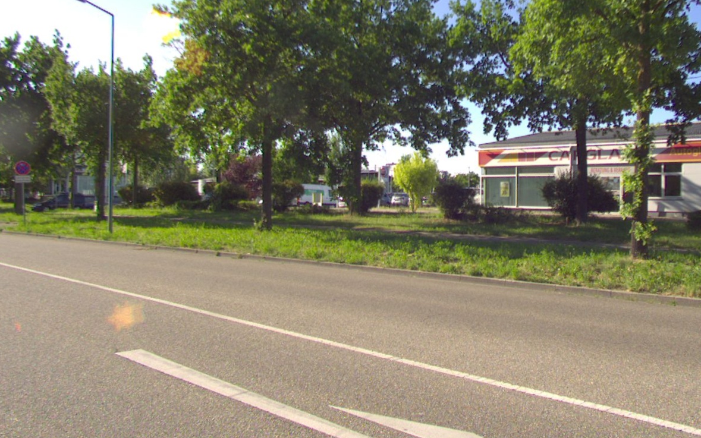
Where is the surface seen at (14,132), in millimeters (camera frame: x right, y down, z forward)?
(-18551, -4723, 35043)

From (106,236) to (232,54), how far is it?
9.11 m

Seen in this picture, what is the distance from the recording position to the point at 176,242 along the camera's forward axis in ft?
64.2

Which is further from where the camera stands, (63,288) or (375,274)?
(375,274)

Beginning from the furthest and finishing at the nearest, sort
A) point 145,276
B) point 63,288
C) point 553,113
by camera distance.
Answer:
point 553,113, point 145,276, point 63,288

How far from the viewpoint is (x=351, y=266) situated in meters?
13.7

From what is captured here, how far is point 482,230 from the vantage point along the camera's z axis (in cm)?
2171

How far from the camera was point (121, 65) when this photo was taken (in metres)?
28.0

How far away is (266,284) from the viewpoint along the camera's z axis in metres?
11.2

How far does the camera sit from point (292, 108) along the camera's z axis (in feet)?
55.0

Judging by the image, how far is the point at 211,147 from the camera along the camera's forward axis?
2341 centimetres

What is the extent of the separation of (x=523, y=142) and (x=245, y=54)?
23.8 metres

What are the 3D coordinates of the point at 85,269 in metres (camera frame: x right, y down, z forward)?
(-5.67, 1.04, 13.64)

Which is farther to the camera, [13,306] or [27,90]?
[27,90]

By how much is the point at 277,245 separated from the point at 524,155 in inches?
857

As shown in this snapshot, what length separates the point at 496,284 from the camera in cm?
1106

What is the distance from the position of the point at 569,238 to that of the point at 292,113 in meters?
9.38

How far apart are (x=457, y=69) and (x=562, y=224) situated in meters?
9.46

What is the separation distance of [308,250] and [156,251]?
636 cm

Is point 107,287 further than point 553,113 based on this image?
No

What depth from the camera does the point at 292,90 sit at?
55.2 feet

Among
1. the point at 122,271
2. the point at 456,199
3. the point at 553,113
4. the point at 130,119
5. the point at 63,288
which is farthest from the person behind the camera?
the point at 130,119

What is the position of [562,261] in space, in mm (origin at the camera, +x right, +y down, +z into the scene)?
(4346, 854, 11805)
